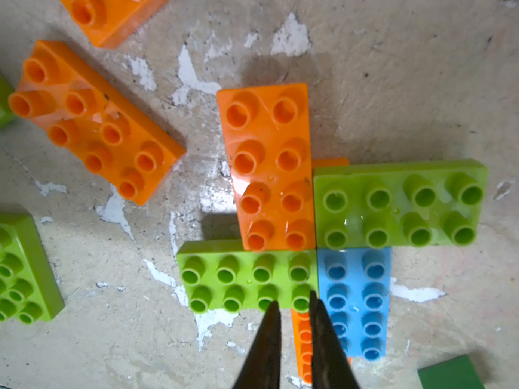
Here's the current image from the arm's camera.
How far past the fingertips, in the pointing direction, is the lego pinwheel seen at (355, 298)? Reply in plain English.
For the fingertips to be even with the lego pinwheel seen at (355, 298), the arm must advance 17 mm.
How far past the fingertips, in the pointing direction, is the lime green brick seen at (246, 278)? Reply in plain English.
For the fingertips to be even with the lime green brick seen at (246, 278), the arm must advance 21 mm.
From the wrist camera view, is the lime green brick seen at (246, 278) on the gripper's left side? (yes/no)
yes
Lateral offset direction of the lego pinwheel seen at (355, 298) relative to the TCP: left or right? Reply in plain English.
Relative to the end effector, the lego pinwheel seen at (355, 298) falls on the right.
